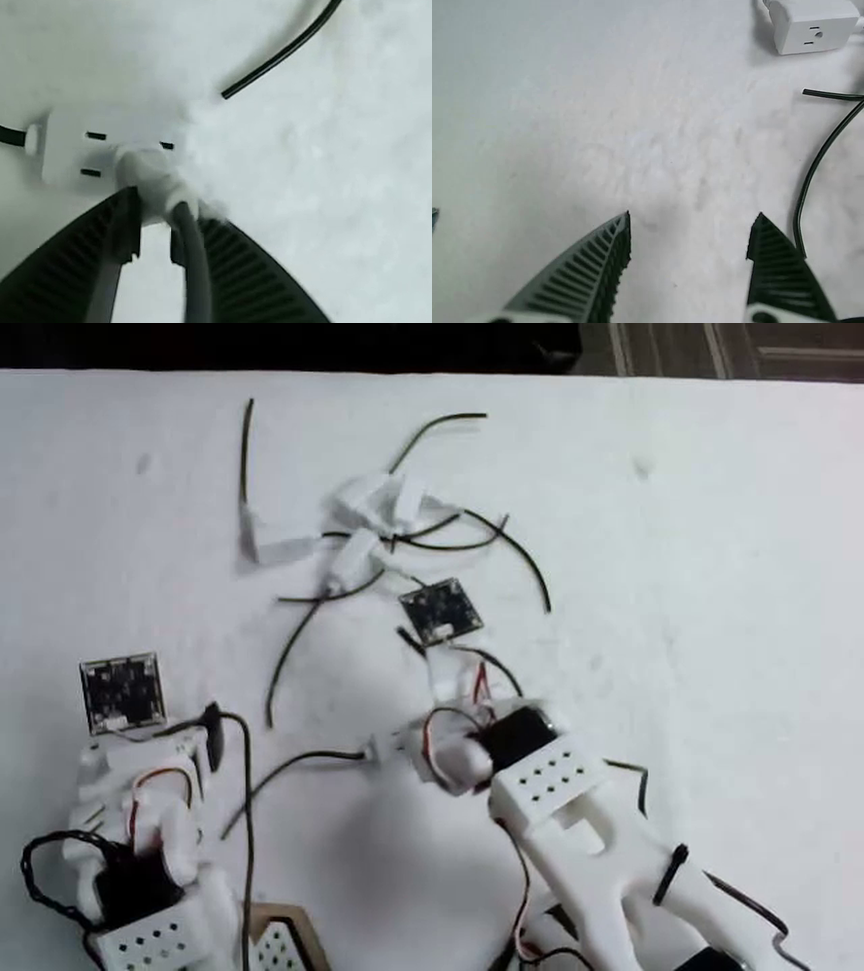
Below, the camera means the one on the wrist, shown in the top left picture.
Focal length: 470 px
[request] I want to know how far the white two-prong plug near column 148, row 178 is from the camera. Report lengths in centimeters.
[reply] 13 centimeters
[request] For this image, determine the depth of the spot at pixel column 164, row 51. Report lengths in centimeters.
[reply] 15 centimeters
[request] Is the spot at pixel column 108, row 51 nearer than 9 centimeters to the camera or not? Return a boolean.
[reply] false
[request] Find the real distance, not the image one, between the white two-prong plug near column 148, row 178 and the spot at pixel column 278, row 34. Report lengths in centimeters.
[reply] 6 centimeters
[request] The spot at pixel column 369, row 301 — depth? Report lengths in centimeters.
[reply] 17 centimeters
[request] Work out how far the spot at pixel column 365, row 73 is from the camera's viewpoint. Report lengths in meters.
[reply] 0.16 meters
